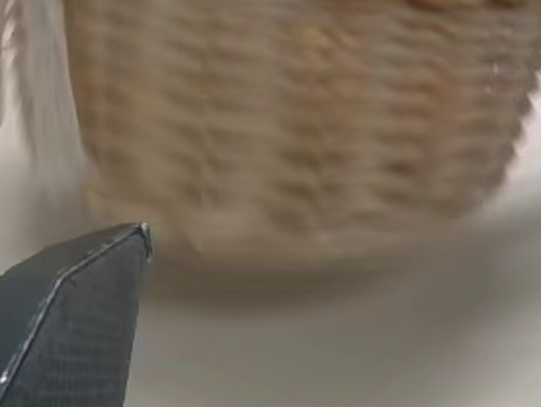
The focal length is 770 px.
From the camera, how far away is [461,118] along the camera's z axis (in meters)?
0.235

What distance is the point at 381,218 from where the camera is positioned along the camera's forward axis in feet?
0.798

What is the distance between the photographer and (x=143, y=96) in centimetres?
21.8

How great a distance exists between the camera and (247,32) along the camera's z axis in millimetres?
202

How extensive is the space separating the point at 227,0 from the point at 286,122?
3.8 centimetres

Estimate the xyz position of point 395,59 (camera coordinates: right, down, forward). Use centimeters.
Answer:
(3.4, -4.0, 21.1)

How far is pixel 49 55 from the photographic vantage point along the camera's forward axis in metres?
0.224

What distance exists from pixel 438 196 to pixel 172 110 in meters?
0.092

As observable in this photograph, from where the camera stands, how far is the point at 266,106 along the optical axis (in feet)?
0.700

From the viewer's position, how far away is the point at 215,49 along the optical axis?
20.5 cm

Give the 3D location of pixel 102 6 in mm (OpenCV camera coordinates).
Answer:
(-45, -52, 208)

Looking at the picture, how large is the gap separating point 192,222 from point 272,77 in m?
0.053

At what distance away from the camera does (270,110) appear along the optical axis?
0.214 m

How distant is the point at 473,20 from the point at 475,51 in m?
0.011

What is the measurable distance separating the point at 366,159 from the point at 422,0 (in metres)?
0.050

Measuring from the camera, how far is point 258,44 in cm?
20.3

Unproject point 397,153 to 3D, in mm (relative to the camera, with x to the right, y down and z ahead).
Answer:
(38, -15, 230)

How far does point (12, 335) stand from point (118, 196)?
173 mm
